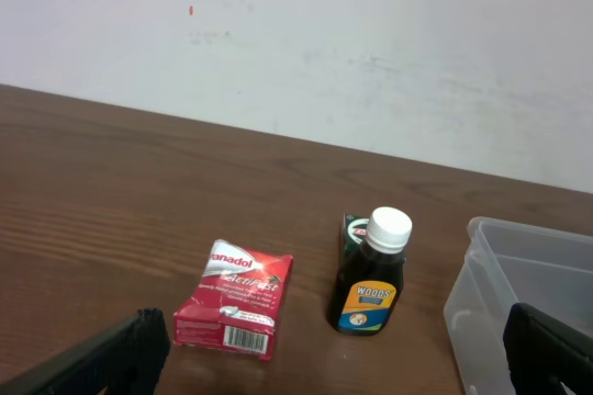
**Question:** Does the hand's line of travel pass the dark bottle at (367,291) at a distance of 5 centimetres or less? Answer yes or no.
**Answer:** No.

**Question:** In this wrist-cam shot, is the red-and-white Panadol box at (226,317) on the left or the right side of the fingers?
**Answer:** Left.

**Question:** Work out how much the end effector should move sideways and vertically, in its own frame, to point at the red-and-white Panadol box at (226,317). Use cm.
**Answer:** Left 6.9 centimetres / down 11.0 centimetres.

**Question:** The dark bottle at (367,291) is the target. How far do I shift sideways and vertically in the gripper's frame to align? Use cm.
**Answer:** Right 3.0 centimetres / down 10.7 centimetres.

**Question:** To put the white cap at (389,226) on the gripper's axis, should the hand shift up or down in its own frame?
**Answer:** Down.

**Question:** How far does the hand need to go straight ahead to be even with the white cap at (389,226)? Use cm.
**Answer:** About 14.1 centimetres.

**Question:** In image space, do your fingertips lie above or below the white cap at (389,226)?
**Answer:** Below.

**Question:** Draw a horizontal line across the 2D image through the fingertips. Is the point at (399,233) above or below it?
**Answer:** Above.

